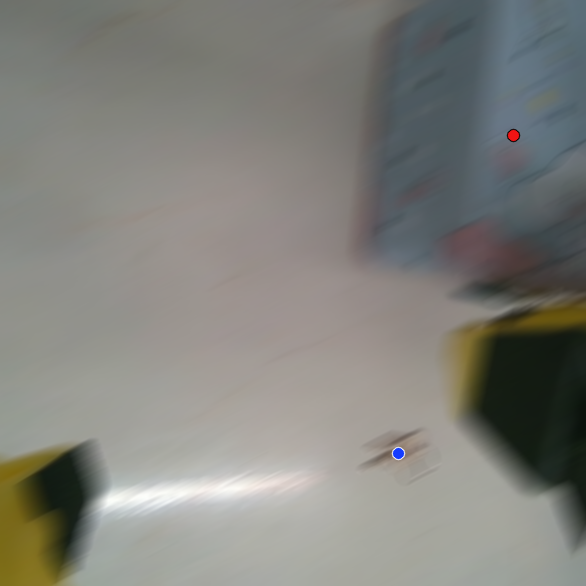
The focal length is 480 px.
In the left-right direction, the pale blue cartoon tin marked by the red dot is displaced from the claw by 7.1 cm to the right.
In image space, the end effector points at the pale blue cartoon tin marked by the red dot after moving up.
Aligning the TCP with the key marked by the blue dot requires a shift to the right.
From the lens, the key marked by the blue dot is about 27.2 cm away.
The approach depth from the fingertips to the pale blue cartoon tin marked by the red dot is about 12.1 cm.
